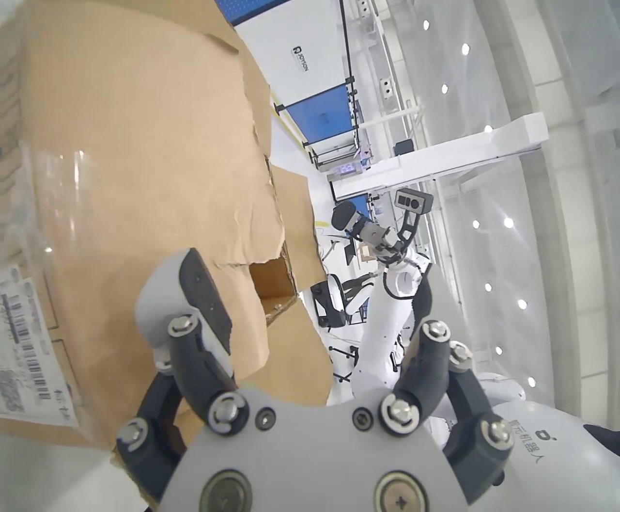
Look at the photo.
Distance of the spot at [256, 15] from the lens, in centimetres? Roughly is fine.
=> 179 centimetres.
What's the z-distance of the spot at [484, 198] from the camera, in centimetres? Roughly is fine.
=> 592 centimetres.
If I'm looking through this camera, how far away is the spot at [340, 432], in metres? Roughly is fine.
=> 0.06 metres.
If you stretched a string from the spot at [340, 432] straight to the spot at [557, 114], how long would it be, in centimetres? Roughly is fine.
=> 721 centimetres.
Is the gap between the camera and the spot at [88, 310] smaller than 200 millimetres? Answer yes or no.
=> Yes.
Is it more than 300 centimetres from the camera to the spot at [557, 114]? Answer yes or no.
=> Yes.
